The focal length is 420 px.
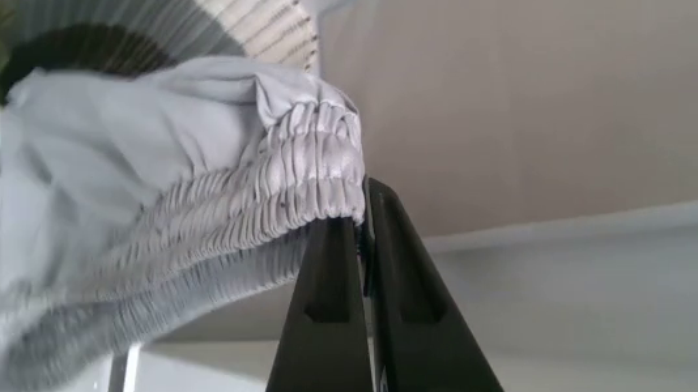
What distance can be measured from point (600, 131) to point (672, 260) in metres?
0.265

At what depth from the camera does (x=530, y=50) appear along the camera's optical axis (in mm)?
953

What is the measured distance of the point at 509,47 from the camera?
98.6cm

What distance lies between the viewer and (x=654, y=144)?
796 mm

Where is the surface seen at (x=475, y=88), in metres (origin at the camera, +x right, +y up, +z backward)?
(0.297, 0.256, -1.027)

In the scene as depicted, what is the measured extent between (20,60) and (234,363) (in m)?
0.618

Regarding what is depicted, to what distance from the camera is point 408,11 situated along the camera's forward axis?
47.31 inches

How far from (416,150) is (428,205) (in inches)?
5.88

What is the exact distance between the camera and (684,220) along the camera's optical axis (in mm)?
764

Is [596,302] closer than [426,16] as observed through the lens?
Yes

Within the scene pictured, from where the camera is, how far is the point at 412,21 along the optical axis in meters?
1.183

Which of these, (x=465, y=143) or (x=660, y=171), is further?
(x=465, y=143)

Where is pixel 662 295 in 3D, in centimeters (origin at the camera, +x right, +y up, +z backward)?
(55.0, -17.7, -77.1)

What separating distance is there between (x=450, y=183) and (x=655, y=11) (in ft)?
1.640

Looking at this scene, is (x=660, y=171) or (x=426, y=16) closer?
(x=660, y=171)

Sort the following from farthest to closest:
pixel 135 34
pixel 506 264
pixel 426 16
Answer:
1. pixel 426 16
2. pixel 506 264
3. pixel 135 34

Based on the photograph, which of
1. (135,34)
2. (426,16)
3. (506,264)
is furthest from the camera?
(426,16)

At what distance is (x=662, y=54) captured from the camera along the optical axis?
2.643 feet

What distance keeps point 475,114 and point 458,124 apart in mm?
46

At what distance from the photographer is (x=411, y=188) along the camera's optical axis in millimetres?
1090

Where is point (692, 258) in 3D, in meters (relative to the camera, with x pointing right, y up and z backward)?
(0.587, -0.107, -0.755)

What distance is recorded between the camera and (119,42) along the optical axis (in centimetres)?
78.2

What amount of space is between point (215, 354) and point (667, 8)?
1.016m
